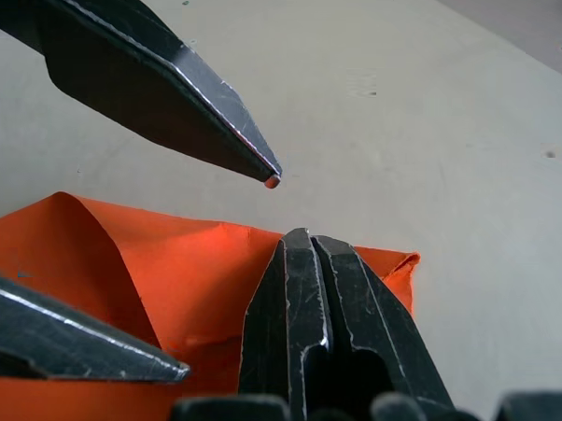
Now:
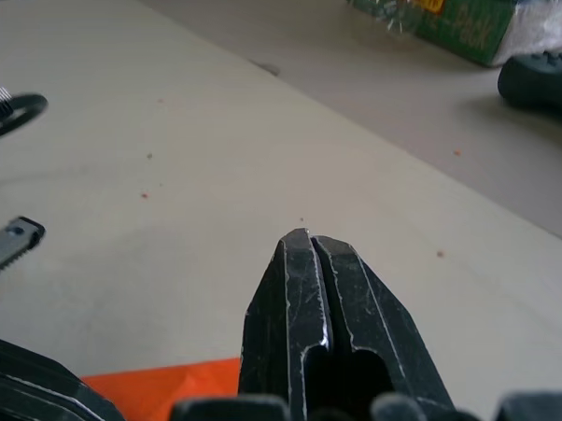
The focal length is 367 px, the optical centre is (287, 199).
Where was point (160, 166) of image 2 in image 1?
[203, 24]
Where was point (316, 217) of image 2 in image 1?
[392, 103]
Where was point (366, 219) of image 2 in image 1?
[454, 115]
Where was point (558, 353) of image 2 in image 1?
out of view
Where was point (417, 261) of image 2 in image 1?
[518, 169]
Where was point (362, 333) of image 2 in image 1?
on the gripper
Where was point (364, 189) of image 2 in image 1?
[451, 84]
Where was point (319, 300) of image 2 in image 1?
on the gripper
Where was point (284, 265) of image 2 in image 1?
on the gripper
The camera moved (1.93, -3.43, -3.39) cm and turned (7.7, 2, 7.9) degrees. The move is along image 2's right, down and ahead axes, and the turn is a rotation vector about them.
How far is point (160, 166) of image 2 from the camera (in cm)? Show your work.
Same point in image 1: (203, 24)
Lens distortion: small
Without the rotation = (203, 24) rotated by (-7.7, -2, -7.9) degrees = (175, 93)
Disparity in y = 93 - 166 = -73 px
Pixels from centre = 93 - 199 = -106 px
Depth = (focal length × move down - pixels from centre × move ahead) / disparity = (367 × (-3.43) - (-106) × (-3.39)) / (-73) = (-1258.81 - 359.34) / (-73) = -1618.15 / (-73) = 22.2 cm
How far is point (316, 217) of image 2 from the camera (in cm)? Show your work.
Same point in image 1: (392, 103)
Lens distortion: small
Without the rotation = (392, 103) rotated by (-7.7, -2, -7.9) degrees = (365, 143)
Disparity in y = 143 - 217 = -74 px
Pixels from centre = 143 - 199 = -56 px
Depth = (focal length × move down - pixels from centre × move ahead) / disparity = (367 × (-3.43) - (-56) × (-3.39)) / (-74) = (-1258.81 - 189.84) / (-74) = -1448.65 / (-74) = 19.6 cm
